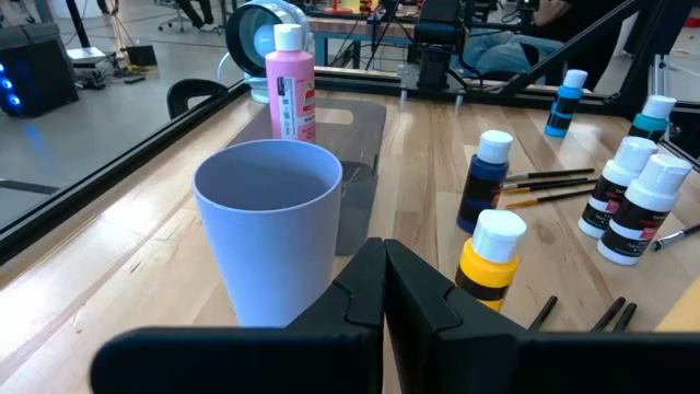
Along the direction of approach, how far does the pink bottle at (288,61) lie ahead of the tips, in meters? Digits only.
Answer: 0.277
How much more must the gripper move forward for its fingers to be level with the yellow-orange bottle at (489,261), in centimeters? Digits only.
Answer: 8.7
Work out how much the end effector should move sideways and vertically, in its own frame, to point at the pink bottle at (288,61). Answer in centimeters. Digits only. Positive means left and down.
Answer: [7.4, -6.5]
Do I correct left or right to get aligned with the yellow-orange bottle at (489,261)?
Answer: right
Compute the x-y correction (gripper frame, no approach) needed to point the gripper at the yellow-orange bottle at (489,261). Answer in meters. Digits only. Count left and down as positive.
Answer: [-0.071, 0.050]
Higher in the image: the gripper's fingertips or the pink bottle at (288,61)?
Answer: the pink bottle at (288,61)
